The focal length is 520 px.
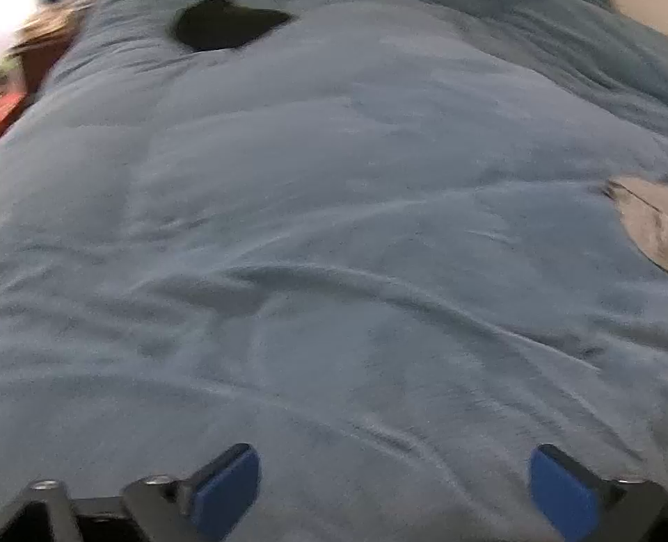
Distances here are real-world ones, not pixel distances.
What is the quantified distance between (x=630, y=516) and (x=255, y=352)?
31.4 cm

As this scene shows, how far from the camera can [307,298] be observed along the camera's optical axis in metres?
0.400

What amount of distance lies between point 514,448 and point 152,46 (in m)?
1.063

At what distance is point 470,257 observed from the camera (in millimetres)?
417

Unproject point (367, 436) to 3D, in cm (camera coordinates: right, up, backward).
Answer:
(2.0, -10.2, -31.0)

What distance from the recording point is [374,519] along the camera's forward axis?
0.916 feet

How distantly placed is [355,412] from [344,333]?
0.218 ft

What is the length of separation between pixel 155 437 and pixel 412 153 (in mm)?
393

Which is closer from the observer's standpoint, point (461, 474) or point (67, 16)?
point (461, 474)

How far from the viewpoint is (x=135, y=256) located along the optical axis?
46.6 cm

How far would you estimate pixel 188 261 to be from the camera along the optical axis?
45.2cm

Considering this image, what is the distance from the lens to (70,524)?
0.074m

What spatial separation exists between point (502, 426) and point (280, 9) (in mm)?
1187

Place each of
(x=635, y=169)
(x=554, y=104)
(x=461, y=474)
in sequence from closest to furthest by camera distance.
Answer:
(x=461, y=474) < (x=635, y=169) < (x=554, y=104)

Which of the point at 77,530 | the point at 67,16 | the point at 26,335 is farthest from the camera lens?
the point at 67,16

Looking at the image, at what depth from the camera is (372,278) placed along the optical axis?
0.401 meters

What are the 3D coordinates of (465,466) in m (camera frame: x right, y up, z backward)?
(0.078, -0.117, -0.289)

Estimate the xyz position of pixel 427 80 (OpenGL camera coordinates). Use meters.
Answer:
(0.123, 0.271, -0.689)

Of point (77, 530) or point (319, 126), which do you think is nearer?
point (77, 530)

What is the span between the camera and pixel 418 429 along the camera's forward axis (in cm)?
31.1

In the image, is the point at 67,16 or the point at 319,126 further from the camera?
the point at 67,16

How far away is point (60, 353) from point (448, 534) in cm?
30.2

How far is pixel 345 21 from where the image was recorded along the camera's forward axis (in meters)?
0.964
